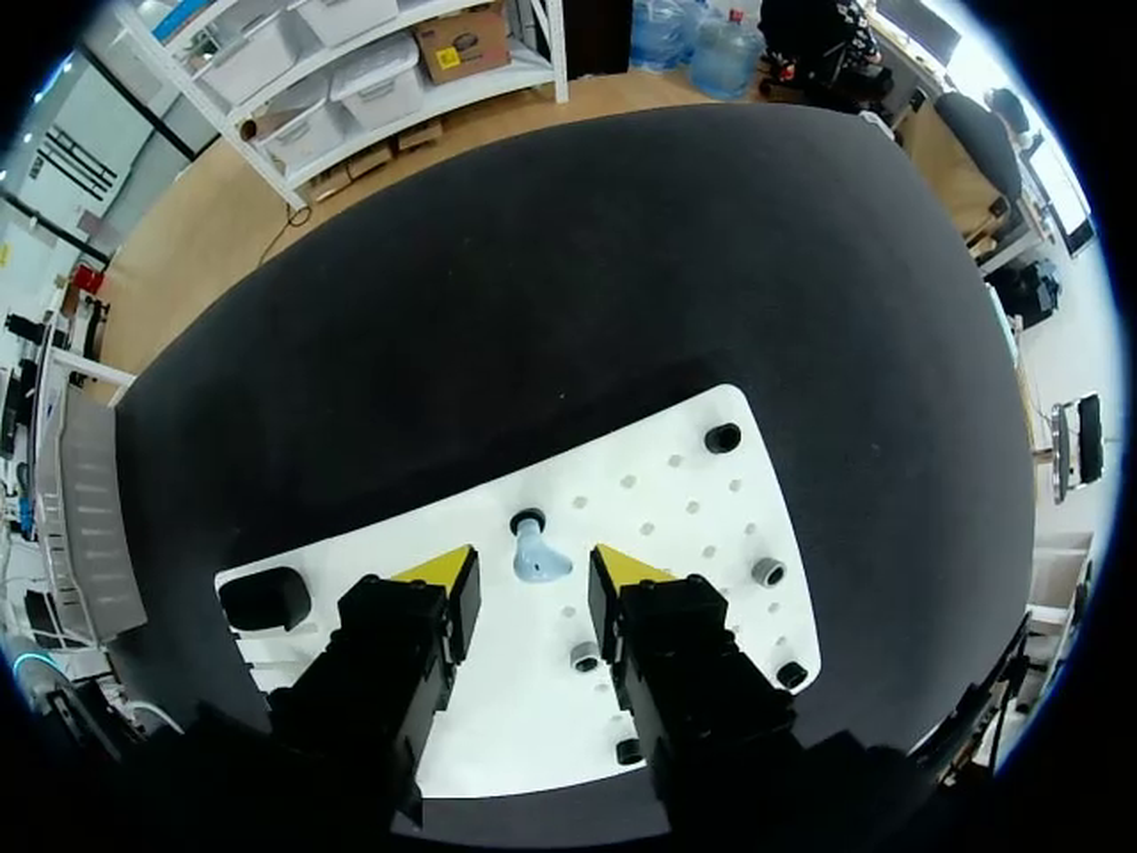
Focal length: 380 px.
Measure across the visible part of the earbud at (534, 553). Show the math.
Real size ≈ 1.3 cm
Edge pixels: (514, 570), (548, 543)
Apparent size = √((548 − 514)² + (570 − 543)²) = 43 px
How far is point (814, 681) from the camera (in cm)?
11.7
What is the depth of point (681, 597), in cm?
8.0
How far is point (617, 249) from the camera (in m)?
0.162
